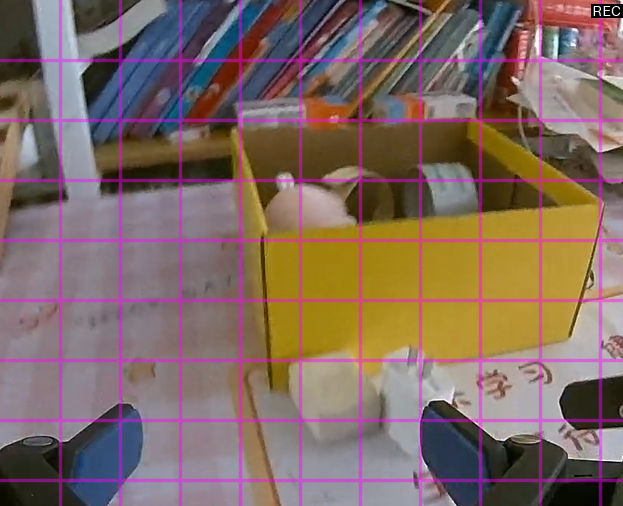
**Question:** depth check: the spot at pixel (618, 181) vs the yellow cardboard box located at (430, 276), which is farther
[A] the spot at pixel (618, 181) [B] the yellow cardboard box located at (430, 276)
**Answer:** A

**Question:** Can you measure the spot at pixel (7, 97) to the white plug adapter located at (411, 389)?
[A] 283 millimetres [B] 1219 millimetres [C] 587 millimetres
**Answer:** C

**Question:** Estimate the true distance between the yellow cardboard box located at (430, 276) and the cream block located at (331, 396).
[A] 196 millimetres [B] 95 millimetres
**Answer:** B

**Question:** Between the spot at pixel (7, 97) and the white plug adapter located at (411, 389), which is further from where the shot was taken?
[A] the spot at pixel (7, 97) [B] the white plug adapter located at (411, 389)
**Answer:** A

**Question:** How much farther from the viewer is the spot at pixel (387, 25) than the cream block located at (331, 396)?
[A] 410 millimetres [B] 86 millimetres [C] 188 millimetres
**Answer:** A

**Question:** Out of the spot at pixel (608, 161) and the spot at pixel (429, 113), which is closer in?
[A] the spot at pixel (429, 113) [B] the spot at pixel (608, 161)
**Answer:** B

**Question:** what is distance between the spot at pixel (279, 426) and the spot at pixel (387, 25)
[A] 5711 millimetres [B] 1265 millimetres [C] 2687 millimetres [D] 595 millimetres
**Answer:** D

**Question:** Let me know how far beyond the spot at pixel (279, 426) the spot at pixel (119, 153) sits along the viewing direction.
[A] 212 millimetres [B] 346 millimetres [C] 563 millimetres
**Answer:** B

